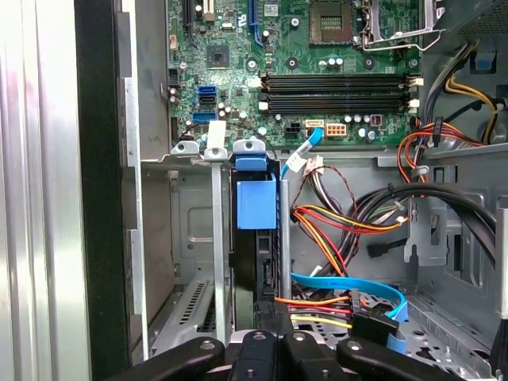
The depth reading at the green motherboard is 0.304 metres.
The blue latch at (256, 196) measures 0.021 metres across.
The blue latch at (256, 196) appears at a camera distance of 0.170 metres.
